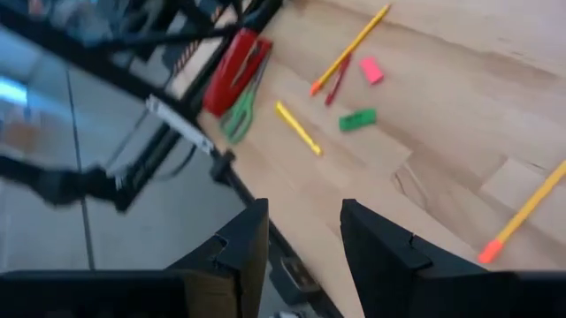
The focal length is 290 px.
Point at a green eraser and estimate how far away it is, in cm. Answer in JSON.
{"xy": [363, 118], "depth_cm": 38.7}
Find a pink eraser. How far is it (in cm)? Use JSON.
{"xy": [374, 75], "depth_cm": 39.9}
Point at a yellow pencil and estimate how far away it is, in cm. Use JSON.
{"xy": [279, 107], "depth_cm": 48.0}
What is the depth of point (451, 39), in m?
0.358
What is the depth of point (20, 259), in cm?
321.4
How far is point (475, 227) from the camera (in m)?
0.281
